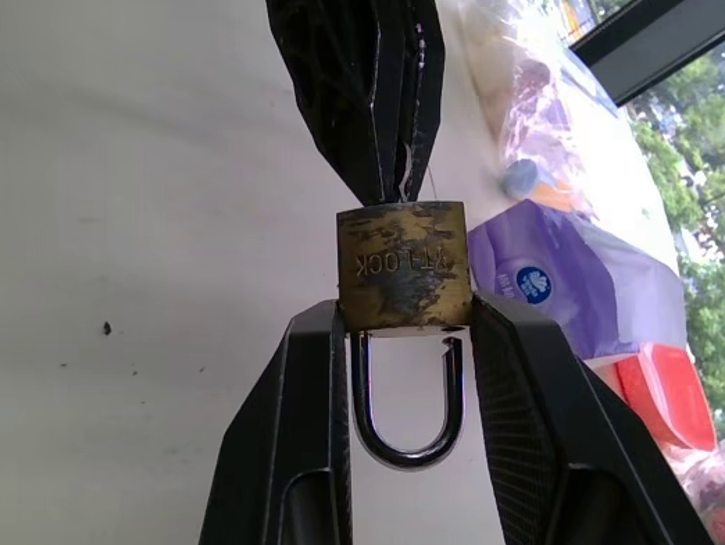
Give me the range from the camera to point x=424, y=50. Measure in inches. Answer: I'd estimate 4.3 inches.
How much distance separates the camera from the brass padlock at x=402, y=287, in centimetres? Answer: 9.7 centimetres or so.
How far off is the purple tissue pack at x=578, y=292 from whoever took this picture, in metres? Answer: It's roughly 0.320 metres from the lens.
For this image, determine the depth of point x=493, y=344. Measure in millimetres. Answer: Roughly 85 millimetres.
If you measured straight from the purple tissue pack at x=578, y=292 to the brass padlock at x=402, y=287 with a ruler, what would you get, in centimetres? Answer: About 25.1 centimetres, straight-line.
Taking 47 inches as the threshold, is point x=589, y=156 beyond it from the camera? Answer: no
